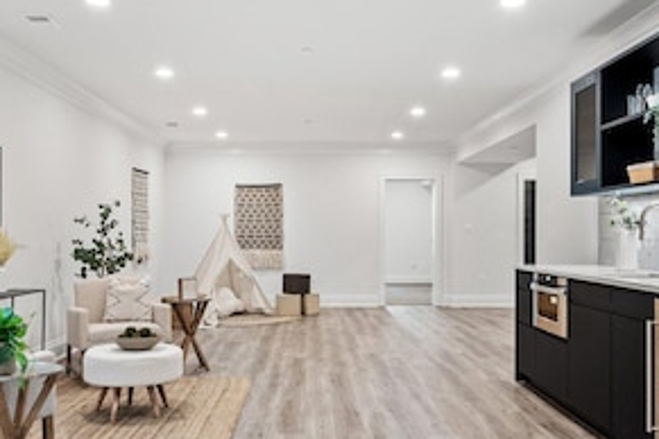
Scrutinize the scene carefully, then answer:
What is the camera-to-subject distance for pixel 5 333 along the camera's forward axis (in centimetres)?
283

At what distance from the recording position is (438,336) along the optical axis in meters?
7.98

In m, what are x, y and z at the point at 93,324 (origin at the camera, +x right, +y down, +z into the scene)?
(-2.08, 0.93, 5.82)

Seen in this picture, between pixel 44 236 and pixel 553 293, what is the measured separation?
4421mm

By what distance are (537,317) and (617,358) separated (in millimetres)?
1240

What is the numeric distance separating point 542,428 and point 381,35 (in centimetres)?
306

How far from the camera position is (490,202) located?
10940 mm

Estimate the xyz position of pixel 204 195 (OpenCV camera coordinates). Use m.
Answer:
(-2.03, -0.37, 10.87)

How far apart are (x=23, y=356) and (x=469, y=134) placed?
8022 millimetres

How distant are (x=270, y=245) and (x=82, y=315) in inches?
217

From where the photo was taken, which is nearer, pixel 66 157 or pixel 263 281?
pixel 66 157

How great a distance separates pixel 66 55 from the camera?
225 inches

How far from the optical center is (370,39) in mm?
5323

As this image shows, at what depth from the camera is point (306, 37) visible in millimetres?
5237

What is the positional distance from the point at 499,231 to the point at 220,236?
452cm

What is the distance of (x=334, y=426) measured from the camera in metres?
4.21

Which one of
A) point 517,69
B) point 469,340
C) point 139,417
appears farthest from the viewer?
point 469,340

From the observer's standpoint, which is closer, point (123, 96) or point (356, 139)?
point (123, 96)

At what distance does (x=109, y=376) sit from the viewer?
13.7ft

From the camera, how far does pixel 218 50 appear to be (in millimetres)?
5592

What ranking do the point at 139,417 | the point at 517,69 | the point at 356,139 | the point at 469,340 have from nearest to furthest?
the point at 139,417 < the point at 517,69 < the point at 469,340 < the point at 356,139

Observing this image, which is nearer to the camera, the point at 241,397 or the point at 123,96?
the point at 241,397

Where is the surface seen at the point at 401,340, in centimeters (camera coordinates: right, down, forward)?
(83, 141, 768)
